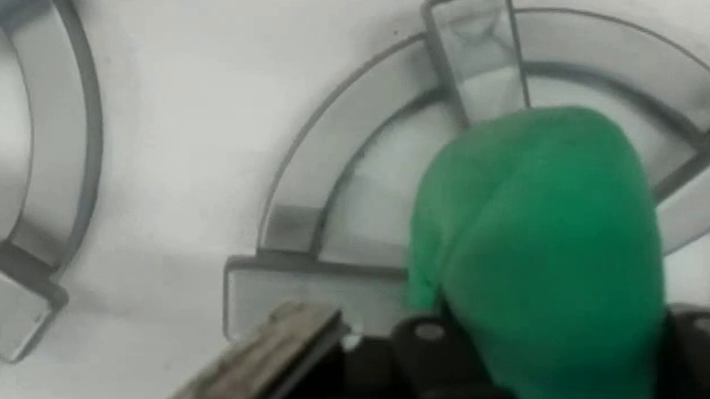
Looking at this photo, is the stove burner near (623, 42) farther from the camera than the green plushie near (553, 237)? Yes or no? yes
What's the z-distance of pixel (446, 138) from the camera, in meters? approx. 0.20 meters
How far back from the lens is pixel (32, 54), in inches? approx. 8 inches
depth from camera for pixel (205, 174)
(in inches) approx. 8 inches
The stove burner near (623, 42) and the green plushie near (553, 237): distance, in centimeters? approx. 8 centimeters
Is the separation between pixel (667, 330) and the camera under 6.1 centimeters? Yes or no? no
